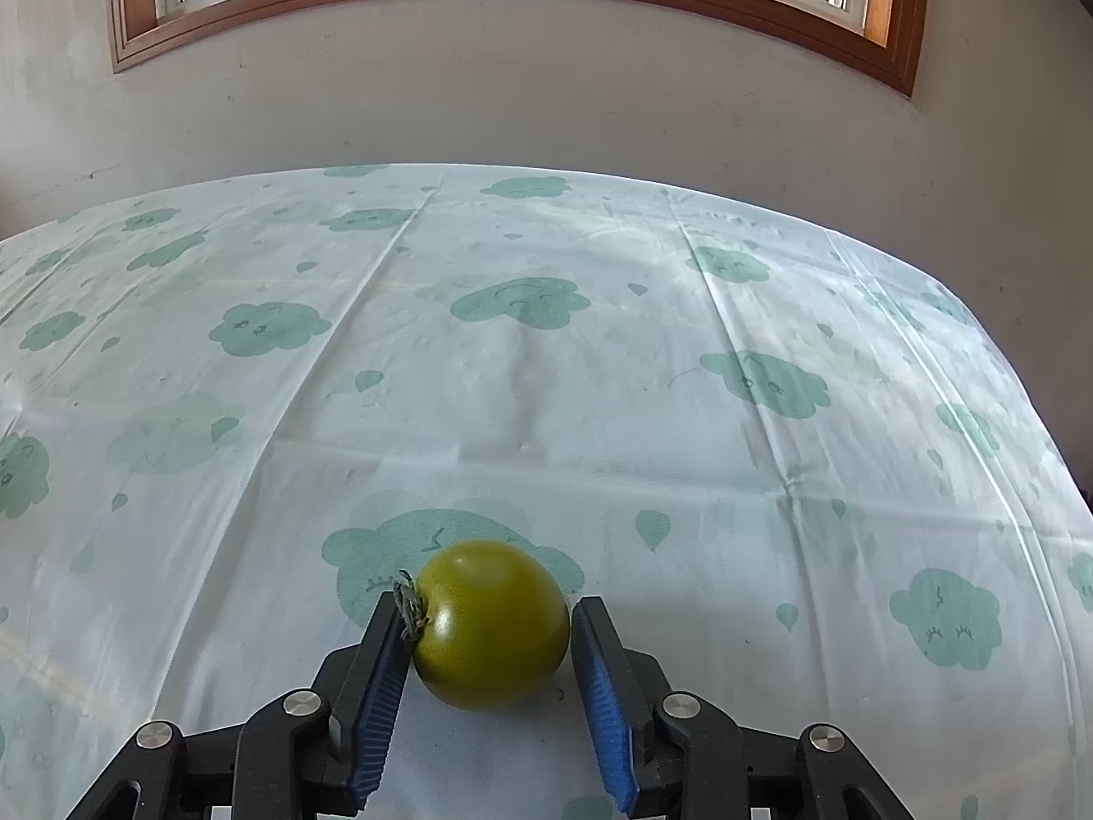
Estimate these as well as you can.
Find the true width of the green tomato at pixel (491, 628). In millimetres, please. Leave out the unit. 33
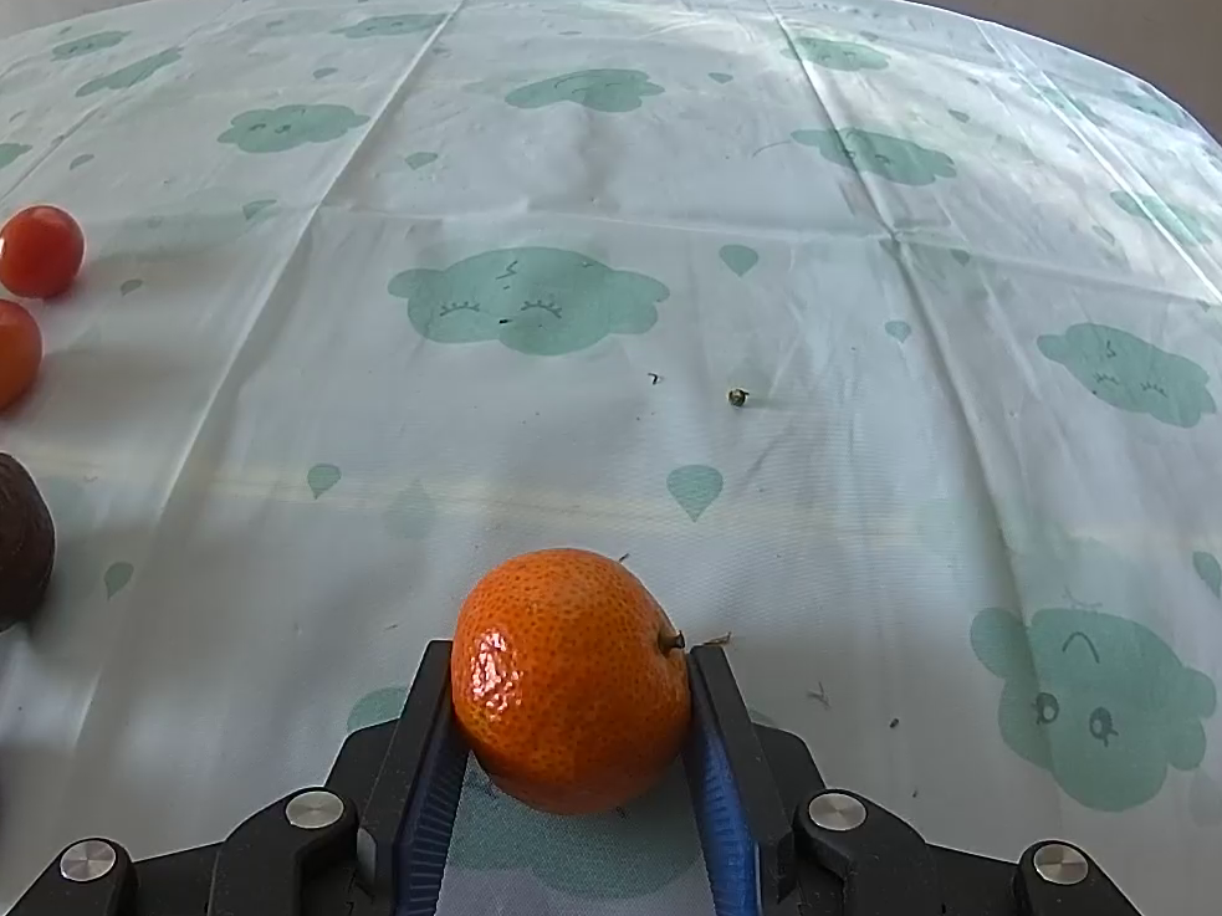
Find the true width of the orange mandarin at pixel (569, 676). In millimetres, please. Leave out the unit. 33
